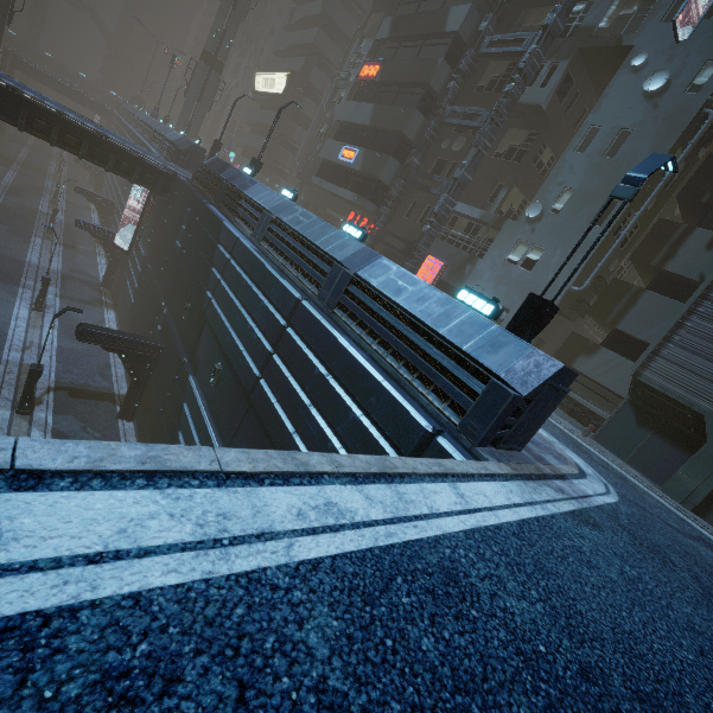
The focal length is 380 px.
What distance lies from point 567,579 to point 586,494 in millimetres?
4332

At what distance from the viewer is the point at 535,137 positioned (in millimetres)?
22916

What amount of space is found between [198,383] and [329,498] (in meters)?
13.9

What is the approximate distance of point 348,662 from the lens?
2141 mm

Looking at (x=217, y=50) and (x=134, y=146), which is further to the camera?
(x=217, y=50)

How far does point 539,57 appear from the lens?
20.1 meters

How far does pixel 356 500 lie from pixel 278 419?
7.37 metres

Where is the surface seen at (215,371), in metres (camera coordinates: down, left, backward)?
(0.60, 5.33, -14.23)

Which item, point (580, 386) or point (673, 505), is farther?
point (580, 386)

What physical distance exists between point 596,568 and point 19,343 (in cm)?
2755

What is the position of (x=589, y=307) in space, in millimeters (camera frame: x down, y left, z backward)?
(-2453, -11860, -19627)

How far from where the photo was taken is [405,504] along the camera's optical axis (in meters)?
3.92

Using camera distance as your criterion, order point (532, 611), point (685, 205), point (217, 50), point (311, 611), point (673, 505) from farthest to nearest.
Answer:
point (217, 50) > point (685, 205) > point (673, 505) > point (532, 611) > point (311, 611)

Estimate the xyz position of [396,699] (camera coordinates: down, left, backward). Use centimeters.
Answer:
(194, -23, -210)

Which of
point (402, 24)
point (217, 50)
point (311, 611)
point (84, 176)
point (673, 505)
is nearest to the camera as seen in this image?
point (311, 611)

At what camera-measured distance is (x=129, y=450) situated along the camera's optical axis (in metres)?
2.63

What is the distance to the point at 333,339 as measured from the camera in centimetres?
957

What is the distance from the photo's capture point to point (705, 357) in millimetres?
13030

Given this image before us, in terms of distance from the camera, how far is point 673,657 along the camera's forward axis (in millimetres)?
4044

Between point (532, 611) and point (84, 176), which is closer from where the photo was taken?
point (532, 611)

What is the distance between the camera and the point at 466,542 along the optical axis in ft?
12.8

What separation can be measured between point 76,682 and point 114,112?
8081cm

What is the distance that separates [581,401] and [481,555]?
1700 centimetres
